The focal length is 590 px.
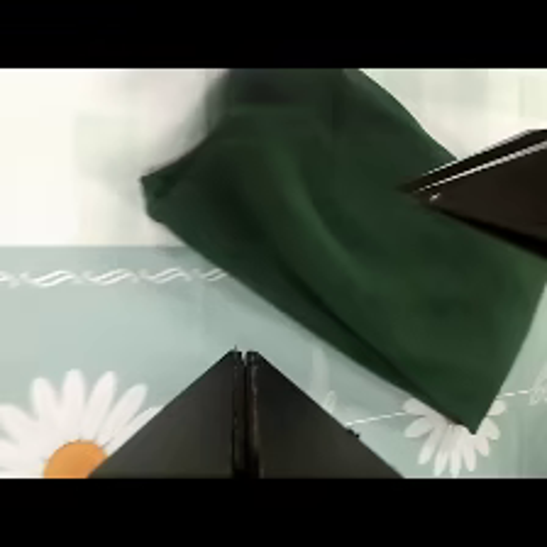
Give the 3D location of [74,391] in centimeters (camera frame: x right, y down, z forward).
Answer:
(-10.6, 6.4, 34.4)

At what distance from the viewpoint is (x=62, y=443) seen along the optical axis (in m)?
0.34

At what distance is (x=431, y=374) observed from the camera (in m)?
0.47

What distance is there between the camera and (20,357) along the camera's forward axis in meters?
0.33

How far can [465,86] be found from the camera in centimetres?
49.6

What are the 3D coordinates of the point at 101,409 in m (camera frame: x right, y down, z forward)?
(-0.092, 0.076, 0.351)

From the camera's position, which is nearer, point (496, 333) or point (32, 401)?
point (32, 401)

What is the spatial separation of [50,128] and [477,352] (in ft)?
1.21

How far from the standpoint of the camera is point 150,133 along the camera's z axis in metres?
0.37

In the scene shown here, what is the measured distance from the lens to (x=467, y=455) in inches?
19.81

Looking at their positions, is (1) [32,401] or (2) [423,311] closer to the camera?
(1) [32,401]

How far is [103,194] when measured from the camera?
353mm

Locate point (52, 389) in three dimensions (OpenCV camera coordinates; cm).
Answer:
(-11.7, 6.1, 33.8)

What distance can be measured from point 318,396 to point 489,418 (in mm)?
188

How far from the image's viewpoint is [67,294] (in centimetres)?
34.3

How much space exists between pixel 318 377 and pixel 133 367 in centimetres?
13.9

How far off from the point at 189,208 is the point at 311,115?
0.366 ft

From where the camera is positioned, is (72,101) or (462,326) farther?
(462,326)

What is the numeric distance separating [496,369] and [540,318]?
8.6 cm

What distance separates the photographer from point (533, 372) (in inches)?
21.41

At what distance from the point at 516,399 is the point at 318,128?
313 millimetres
